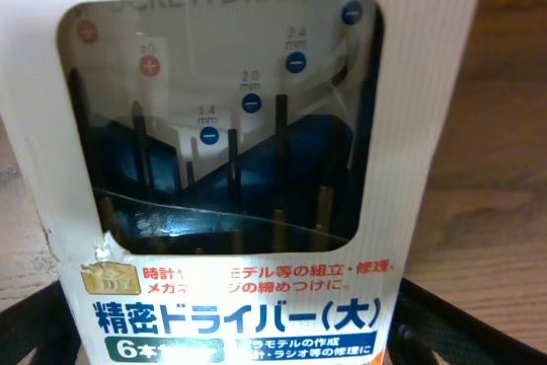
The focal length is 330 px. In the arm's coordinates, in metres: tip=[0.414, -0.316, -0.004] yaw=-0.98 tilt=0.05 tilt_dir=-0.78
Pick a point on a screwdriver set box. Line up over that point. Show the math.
Screwdriver set box: at (223, 122)
Spot straight below the gripper: (229, 301)
Error right in the picture ≈ 0.000 m
Error up in the picture ≈ 0.053 m
Picture right, in the arm's axes = (cos(yaw), sin(yaw)) = (cos(-0.98), sin(-0.98)) = (0.557, -0.830)
Picture up, in the arm's axes = (-sin(yaw), cos(yaw)) = (0.830, 0.557)
Move = error right × picture right + error up × picture up = 0.000 × (0.557, -0.830) + 0.053 × (0.830, 0.557) = (0.044, 0.030) m
Target = tip + move = (0.414, -0.316) + (0.044, 0.030) = (0.458, -0.286) m
Length of the move = √(0.044² + 0.030²) = 0.053 m
Already lined up (within 0.02 m)? 0.053 ≥ 0.02, so no
